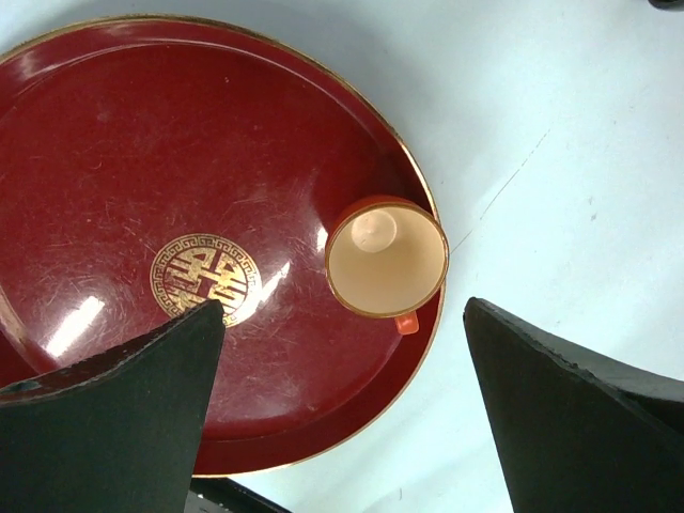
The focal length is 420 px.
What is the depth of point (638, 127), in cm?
25.3
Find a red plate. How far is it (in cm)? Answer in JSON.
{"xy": [128, 160], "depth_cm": 23.6}
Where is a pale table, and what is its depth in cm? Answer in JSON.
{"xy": [566, 150], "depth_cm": 25.5}
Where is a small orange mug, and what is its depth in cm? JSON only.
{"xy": [385, 257], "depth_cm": 22.3}
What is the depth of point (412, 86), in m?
0.235
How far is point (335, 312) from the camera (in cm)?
28.3
